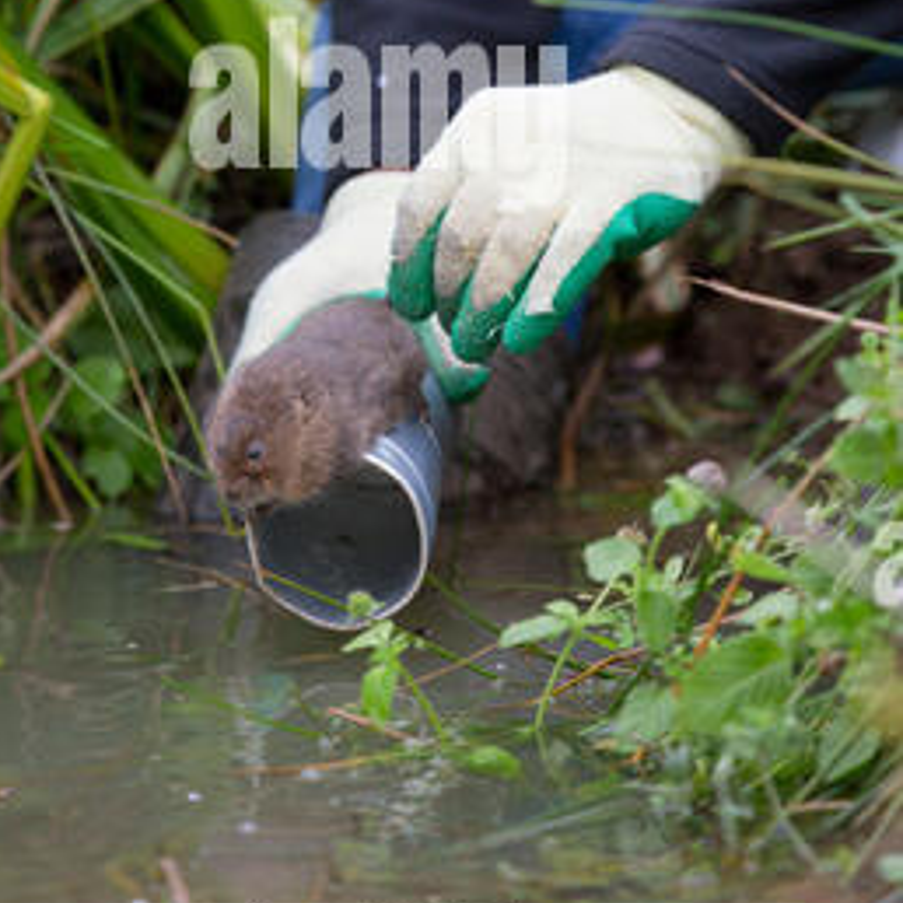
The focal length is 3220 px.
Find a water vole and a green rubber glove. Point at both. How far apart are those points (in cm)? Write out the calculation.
Water vole: at (313, 404), depth ≈ 145.3 cm
Green rubber glove: at (547, 201), depth ≈ 145.2 cm
Offset across the image ≈ 14.0 cm
Depth offset = 145.3 − 145.2 = 0.1 cm
Straight-line distance = √(offset across the image² + depth offset²) = √(14.0² + 0.1²) = 14.0 cm
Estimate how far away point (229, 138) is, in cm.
182.9
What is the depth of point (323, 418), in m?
1.447
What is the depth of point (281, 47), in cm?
180.1
